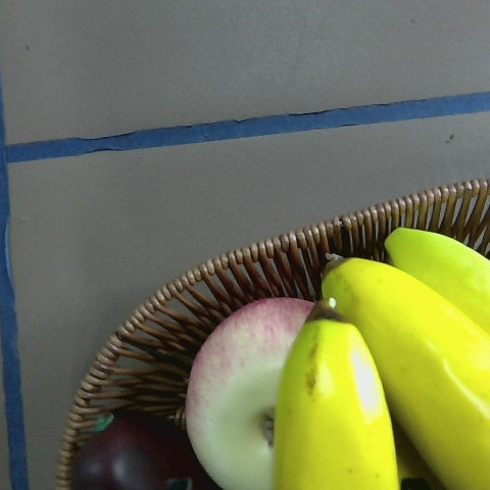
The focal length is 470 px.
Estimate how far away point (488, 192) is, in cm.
20.2
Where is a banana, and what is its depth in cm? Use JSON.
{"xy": [334, 439], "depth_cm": 13.1}
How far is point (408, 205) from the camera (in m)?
0.201
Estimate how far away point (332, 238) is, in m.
0.207
